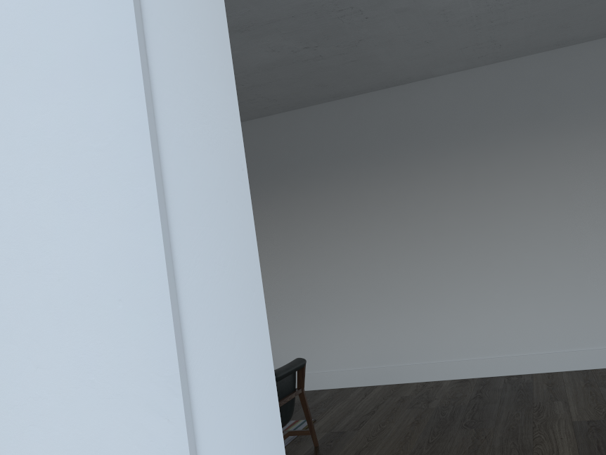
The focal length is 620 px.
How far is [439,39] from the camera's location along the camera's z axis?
18.1ft

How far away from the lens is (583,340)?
6.14 metres

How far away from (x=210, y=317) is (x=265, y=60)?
15.2ft

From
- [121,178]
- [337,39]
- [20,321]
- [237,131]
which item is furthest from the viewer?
[337,39]

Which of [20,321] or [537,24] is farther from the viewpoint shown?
[537,24]

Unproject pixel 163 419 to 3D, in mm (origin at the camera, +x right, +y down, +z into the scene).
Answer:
(-320, 440, 1440)

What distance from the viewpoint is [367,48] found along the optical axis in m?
5.51

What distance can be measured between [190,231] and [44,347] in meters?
0.70

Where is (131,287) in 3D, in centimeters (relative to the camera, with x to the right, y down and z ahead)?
(-40, 14, 147)

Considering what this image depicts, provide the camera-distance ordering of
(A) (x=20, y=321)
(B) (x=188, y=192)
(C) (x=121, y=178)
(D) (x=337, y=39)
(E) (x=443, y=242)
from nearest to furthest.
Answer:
(B) (x=188, y=192)
(C) (x=121, y=178)
(A) (x=20, y=321)
(D) (x=337, y=39)
(E) (x=443, y=242)

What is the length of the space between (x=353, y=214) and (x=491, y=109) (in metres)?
1.86

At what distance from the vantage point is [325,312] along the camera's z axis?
7086mm

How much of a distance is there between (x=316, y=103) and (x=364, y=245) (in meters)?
1.70

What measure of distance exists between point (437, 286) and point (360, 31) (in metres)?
2.90

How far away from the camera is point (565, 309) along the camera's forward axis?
20.4ft

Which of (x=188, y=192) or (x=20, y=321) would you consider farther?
(x=20, y=321)

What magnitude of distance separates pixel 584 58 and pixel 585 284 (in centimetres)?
226

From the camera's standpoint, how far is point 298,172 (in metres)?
7.23

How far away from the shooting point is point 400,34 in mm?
5265

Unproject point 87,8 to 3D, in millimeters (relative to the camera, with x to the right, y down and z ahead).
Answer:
(-526, -534, 1531)

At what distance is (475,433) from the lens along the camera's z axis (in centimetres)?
457

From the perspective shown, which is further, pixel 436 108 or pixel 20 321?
pixel 436 108

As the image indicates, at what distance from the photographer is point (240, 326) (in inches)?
48.5
